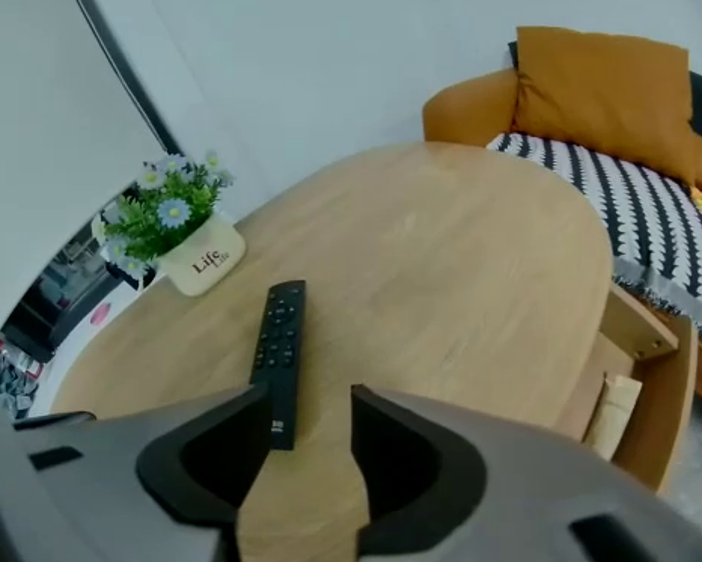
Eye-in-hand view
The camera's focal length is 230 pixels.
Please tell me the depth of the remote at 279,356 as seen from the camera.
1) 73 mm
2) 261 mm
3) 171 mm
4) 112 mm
3
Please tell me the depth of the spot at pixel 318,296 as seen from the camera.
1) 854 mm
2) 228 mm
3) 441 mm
2
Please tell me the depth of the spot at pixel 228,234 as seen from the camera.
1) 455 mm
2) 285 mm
2
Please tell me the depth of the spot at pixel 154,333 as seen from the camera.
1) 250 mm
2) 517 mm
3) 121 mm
1
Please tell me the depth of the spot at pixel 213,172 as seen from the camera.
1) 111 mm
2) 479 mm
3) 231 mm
3
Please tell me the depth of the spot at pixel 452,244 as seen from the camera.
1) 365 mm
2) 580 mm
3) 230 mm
3
